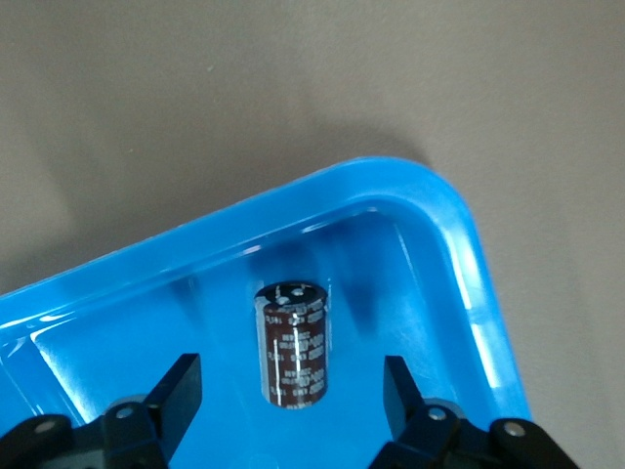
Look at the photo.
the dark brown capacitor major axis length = 2.1 inches
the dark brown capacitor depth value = 5.8 inches
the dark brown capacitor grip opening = 1.1 inches
